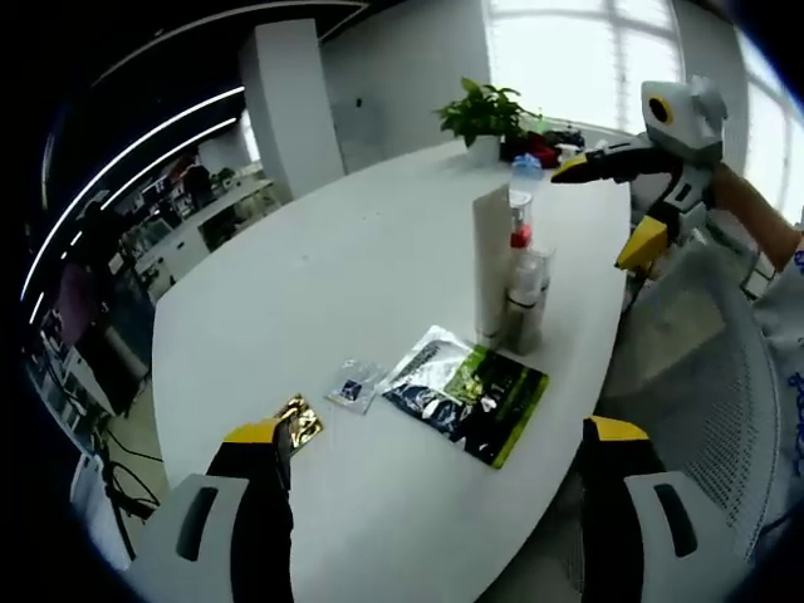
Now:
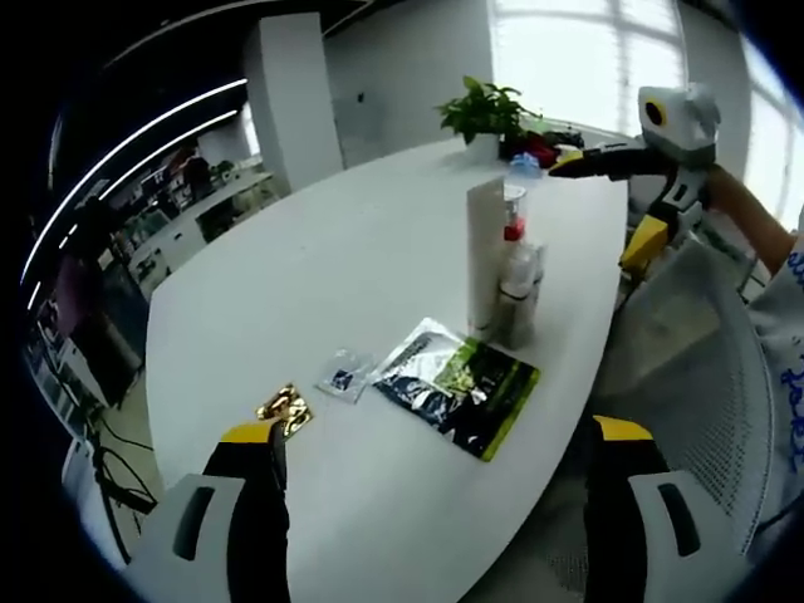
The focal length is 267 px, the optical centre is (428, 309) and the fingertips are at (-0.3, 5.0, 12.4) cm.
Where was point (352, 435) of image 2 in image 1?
[362, 445]
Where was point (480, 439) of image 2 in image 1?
[491, 446]
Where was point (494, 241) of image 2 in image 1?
[501, 250]
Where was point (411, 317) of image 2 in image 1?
[418, 325]
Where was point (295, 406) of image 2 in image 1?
[305, 417]
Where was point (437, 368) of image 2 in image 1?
[447, 377]
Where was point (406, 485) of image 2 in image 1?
[417, 494]
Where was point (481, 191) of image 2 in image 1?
[487, 200]
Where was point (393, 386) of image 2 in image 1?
[403, 395]
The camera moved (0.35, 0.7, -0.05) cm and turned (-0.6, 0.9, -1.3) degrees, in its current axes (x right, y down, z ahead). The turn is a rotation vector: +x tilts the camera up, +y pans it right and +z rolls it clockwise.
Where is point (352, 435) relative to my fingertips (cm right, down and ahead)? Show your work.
Match in image 1: (362, 445)
Lens distortion: too large to triangulate
Depth by eye ≈ 24.0 cm
Right of the camera ≈ -7.7 cm
Down from the camera ≈ 12.7 cm
Offset = (right, down, depth) − fingertips = (-7.7, 12.7, 24.0) − (-0.3, 5.0, 12.4) = (-7.4, 7.7, 11.6) cm
Between the fingers? no
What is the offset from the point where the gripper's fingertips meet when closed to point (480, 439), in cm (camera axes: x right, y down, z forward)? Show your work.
Match in image 1: (491, 446)
Lens distortion: too large to triangulate
Depth by eye ≈ 22.6 cm
Right of the camera ≈ 4.9 cm
Down from the camera ≈ 12.1 cm
Offset = (right, down, depth) − fingertips = (4.9, 12.1, 22.6) − (-0.3, 5.0, 12.4) = (5.2, 7.1, 10.2) cm
Between the fingers? no
